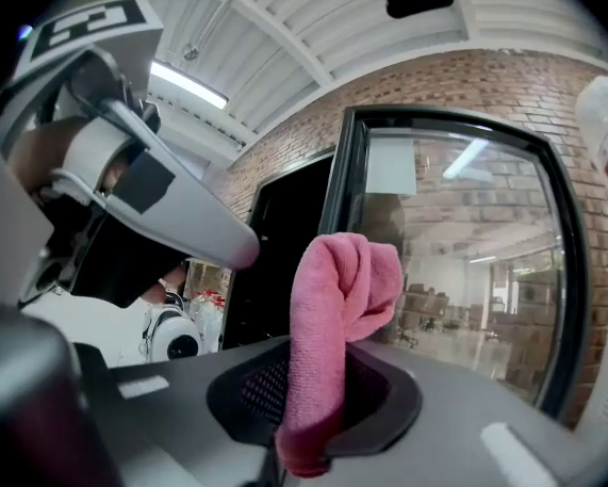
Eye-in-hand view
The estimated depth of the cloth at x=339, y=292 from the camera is 0.089 m.
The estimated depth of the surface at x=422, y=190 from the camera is 0.167 m.
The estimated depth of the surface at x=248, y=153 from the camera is 2.128 m.
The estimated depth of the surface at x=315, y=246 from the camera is 0.100 m.
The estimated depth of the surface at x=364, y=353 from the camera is 0.068 m.
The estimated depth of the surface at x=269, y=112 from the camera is 1.994 m.
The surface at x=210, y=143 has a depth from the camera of 2.348 m.
